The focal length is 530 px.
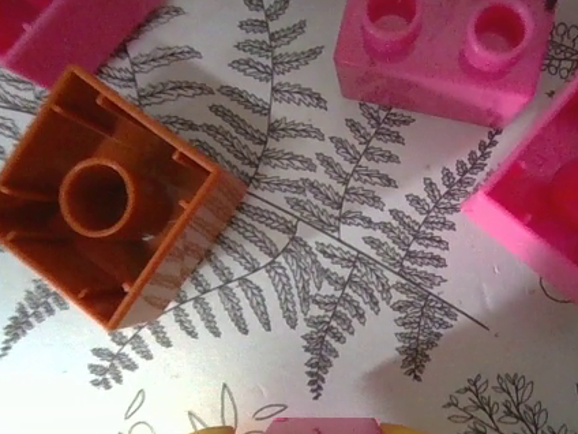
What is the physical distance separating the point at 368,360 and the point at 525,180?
0.140 feet

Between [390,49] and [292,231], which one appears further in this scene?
[292,231]

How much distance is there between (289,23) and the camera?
0.354ft

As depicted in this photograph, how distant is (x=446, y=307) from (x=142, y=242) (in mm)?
60

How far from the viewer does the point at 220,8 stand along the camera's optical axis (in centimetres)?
11.1

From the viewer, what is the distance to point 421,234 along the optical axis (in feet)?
0.33

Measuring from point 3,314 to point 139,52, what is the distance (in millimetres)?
62

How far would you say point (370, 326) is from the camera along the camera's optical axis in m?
0.10

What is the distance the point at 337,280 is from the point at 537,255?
3.6 centimetres

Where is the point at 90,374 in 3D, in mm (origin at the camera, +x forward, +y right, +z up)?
(109, -41, -33)

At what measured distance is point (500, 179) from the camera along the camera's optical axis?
7.7cm

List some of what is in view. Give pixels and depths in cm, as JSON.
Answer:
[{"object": "table", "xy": [307, 266], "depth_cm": 10.3}, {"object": "orange brick", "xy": [101, 213], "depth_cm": 9.7}]

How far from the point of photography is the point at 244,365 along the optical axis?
10.3 centimetres

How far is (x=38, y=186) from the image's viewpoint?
96 mm

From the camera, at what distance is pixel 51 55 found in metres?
0.10

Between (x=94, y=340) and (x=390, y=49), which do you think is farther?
(x=94, y=340)

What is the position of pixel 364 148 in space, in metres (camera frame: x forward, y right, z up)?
(0.103, 0.015, 0.013)
